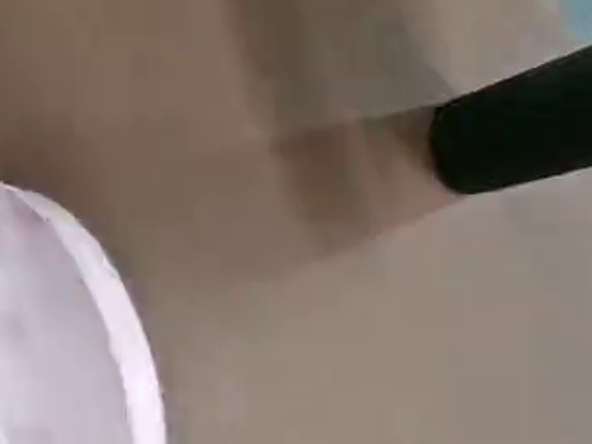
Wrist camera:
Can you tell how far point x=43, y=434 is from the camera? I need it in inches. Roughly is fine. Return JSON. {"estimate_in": 13}
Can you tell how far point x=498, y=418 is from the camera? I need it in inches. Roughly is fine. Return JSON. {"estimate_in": 26}
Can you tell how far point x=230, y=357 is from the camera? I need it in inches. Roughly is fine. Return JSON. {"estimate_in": 19}
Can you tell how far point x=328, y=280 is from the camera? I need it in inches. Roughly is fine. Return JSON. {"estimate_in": 22}
